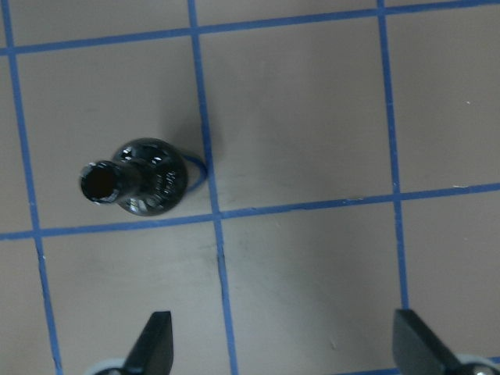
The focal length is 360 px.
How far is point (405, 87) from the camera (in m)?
0.47
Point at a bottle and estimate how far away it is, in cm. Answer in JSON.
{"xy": [144, 176], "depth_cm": 28.3}
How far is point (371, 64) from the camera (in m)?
0.47
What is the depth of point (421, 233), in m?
0.48
